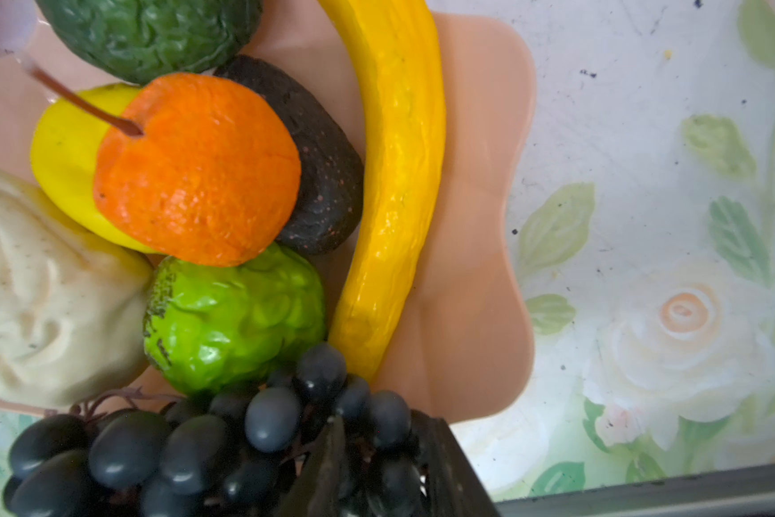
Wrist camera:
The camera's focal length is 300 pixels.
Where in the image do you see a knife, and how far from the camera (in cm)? knife not visible
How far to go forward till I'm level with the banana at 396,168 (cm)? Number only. 5.0
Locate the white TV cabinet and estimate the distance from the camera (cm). white TV cabinet not visible
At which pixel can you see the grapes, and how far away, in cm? 197,445, 8.2 centimetres
